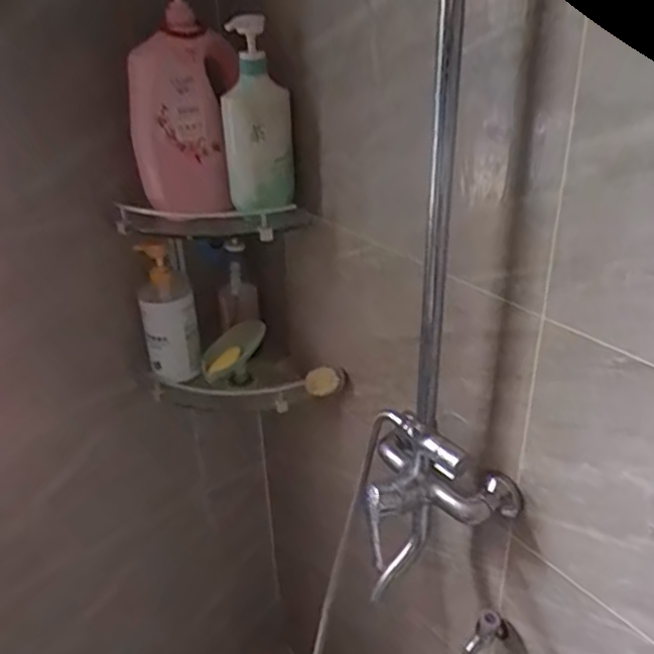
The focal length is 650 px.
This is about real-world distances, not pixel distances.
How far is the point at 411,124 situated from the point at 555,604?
0.583 metres

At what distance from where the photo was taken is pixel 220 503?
47.97 inches

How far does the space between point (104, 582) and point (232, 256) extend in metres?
0.618

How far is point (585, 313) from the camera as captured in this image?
593 millimetres

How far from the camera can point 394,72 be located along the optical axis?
27.97 inches

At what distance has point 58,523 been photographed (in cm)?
104.0

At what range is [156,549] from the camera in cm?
118.0

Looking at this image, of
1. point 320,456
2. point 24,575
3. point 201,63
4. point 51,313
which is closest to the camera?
point 201,63

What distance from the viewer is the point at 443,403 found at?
0.784m

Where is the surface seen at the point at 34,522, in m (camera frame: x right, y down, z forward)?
(-0.454, 0.304, 1.014)

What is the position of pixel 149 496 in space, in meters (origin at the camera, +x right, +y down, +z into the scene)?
(-0.302, 0.288, 1.111)

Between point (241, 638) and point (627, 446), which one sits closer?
point (627, 446)

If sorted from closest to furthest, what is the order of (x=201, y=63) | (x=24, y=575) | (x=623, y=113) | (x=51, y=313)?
(x=623, y=113), (x=201, y=63), (x=24, y=575), (x=51, y=313)

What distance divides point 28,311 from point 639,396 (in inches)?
36.83

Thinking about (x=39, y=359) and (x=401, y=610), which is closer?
(x=401, y=610)

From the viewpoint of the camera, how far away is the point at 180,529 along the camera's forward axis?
119.3 cm

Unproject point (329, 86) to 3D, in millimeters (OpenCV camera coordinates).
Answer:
(2, -296, 798)

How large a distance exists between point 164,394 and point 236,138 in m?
0.409

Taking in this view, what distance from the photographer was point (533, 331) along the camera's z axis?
0.656m

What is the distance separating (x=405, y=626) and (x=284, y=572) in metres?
0.442

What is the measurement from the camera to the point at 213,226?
2.876 feet

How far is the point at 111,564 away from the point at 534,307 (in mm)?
868

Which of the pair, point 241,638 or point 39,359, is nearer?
point 39,359
